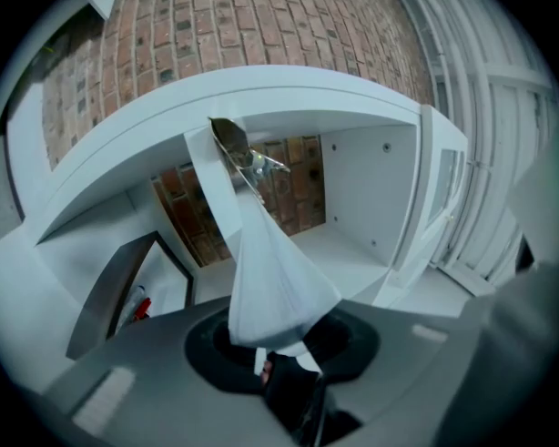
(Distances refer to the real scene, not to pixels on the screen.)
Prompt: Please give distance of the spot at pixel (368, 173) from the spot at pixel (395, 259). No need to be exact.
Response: 0.18 m

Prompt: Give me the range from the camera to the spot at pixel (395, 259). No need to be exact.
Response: 0.23 m

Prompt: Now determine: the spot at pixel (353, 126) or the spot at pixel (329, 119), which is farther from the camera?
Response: the spot at pixel (353, 126)

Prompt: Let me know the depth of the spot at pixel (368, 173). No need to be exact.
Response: 0.22 m

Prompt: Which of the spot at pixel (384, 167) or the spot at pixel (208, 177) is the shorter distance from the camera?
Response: the spot at pixel (208, 177)

